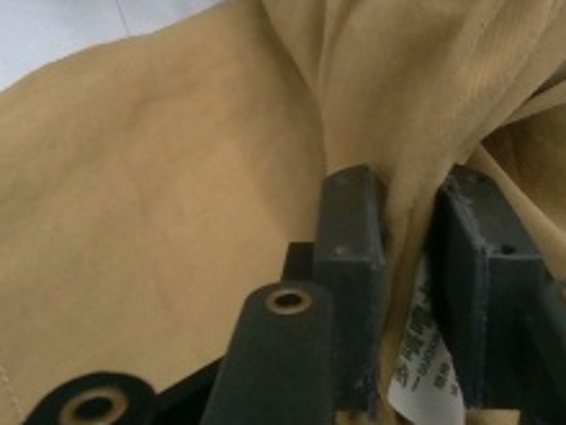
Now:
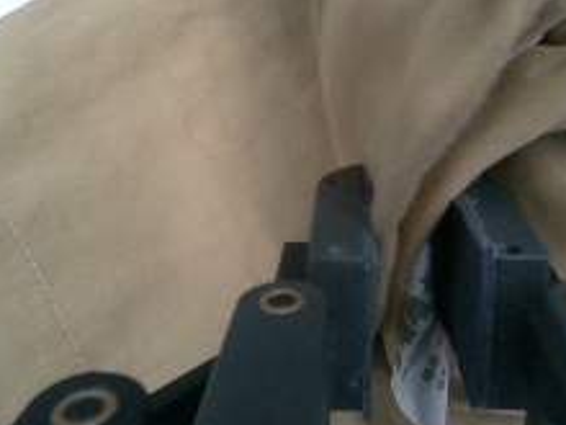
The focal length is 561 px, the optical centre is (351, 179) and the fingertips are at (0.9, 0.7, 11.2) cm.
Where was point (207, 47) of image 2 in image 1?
[163, 131]
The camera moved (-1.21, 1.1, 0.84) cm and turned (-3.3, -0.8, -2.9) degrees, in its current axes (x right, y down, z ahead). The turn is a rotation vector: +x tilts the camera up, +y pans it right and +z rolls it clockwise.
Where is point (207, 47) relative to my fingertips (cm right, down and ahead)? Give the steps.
Same point in image 1: (163, 131)
Lens distortion: small
With the camera's turn undone = (163, 131) rotated by (3.3, 0.8, 2.9) degrees = (174, 89)
Disparity in y = 89 − 47 = 42 px
Pixels from centre = 89 − 179 = -90 px
Depth = (focal length × move down − pixels from centre × move ahead) ÷ disparity = (561 × 1.1 − (-90) × 0.84) ÷ 42 = (617.1 − (-75.6)) ÷ 42 = 692.7 ÷ 42 = 16.5 cm
Right of the camera = (x − centre x) × depth ÷ focal length = (207 − 351) × 16.5 ÷ 561 = -4.2 cm
Down from the camera = (y − centre y) × depth ÷ focal length = (47 − 179) × 16.5 ÷ 561 = -3.9 cm
Offset = (right, down, depth) − fingertips = (-4.2, -3.9, 16.5) − (0.9, 0.7, 11.2) = (-5.1, -4.6, 5.3) cm
Between the fingers? no
